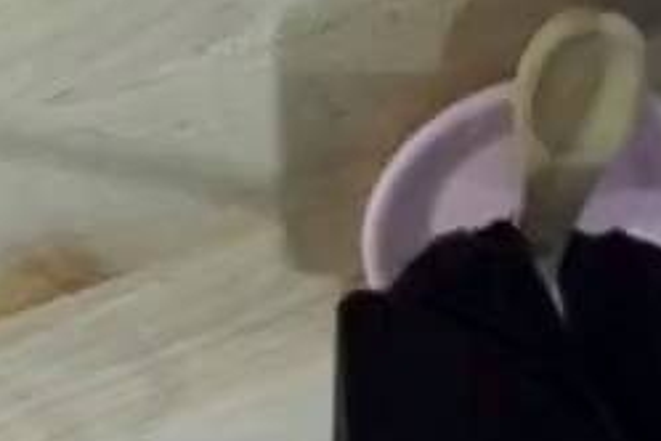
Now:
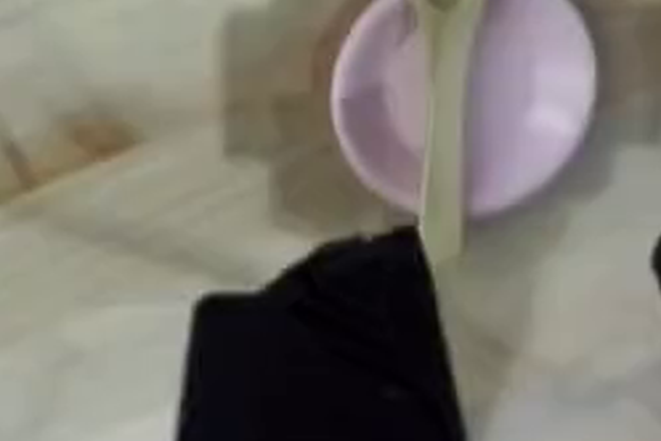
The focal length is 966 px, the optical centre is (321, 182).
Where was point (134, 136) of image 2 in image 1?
[105, 268]
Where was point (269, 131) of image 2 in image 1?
[281, 261]
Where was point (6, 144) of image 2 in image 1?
out of view
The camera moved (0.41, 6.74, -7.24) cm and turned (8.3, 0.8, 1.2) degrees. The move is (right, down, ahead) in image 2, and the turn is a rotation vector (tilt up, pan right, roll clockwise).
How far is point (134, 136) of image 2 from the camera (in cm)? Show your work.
In image 1: (105, 268)
Lens distortion: small
Without the rotation = (105, 268) rotated by (-8.3, -0.8, -1.2) degrees = (89, 417)
Shift in y = 417 − 136 = 281 px
Pixels from centre = 417 − 182 = 235 px
Depth = (focal length × move down − pixels from centre × move ahead) / shift = (966 × 6.74 − 235 × (-7.24)) / 281 = (6510.84 − (-1701.4)) / 281 = 8212.24 / 281 = 29.2 cm
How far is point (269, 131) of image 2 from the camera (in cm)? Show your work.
In image 1: (281, 261)
Lens distortion: small
Without the rotation = (281, 261) rotated by (-8.3, -0.8, -1.2) degrees = (270, 406)
Shift in y = 406 − 131 = 275 px
Pixels from centre = 406 − 182 = 224 px
Depth = (focal length × move down − pixels from centre × move ahead) / shift = (966 × 6.74 − 224 × (-7.24)) / 275 = (6510.84 − (-1621.76)) / 275 = 8132.6 / 275 = 29.6 cm
